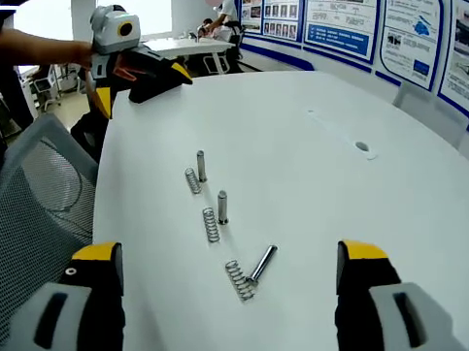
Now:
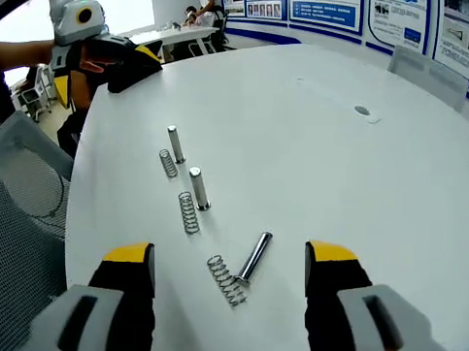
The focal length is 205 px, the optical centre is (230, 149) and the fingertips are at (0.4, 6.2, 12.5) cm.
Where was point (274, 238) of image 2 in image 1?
[278, 250]
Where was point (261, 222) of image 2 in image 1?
[269, 236]
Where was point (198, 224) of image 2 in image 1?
[218, 235]
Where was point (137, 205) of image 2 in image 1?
[164, 214]
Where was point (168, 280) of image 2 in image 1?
[190, 280]
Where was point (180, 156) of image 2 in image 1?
[203, 176]
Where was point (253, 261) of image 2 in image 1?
[262, 266]
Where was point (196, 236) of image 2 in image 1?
[216, 244]
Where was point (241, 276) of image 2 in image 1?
[252, 277]
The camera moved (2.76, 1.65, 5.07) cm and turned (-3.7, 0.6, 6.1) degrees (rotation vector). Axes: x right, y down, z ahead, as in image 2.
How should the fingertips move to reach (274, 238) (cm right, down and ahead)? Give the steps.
Match in image 1: (278, 250)
Lens distortion: too large to triangulate
Depth by eye ≈ 19.3 cm
Right of the camera ≈ 4.4 cm
Down from the camera ≈ 9.1 cm
From the fingertips = (right, down, depth) − fingertips = (4.4, 9.1, 19.3) − (0.4, 6.2, 12.5) = (4.0, 2.9, 6.8) cm
If I closed now, would that point be between the fingertips? no
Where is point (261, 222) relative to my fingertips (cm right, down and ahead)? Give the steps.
Match in image 1: (269, 236)
Lens distortion: too large to triangulate
Depth by eye ≈ 21.0 cm
Right of the camera ≈ 3.3 cm
Down from the camera ≈ 7.9 cm
From the fingertips = (right, down, depth) − fingertips = (3.3, 7.9, 21.0) − (0.4, 6.2, 12.5) = (2.9, 1.7, 8.5) cm
If I closed now, would that point be between the fingertips? no
